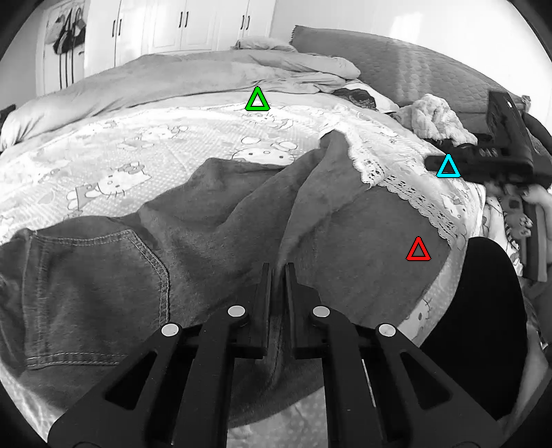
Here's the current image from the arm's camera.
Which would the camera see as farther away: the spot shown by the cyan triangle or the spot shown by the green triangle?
the spot shown by the green triangle

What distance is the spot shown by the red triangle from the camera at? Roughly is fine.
190 millimetres

